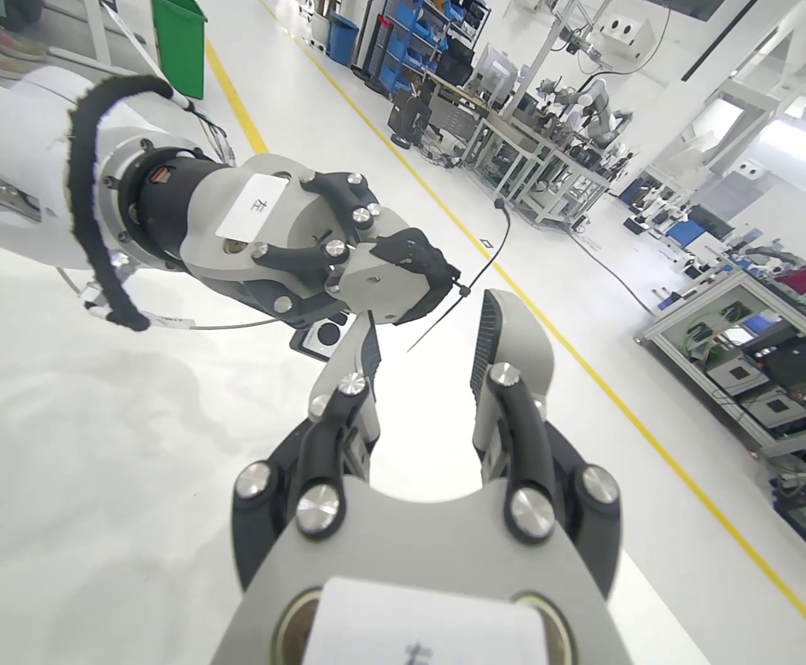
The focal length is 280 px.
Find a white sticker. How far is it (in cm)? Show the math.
Position in the image: (365, 622)
Edges: (314, 621), (541, 621)
Apparent size = 541 - 314 = 227 px
True size ≈ 3.5 cm
Distance = focal length × true size / apparent size = 280 × 3.5 / 227 = 4.3 cm
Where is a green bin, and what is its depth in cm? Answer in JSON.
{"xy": [180, 21], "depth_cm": 161.6}
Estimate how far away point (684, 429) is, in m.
2.02
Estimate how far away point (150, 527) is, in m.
0.21
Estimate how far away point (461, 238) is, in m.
2.46
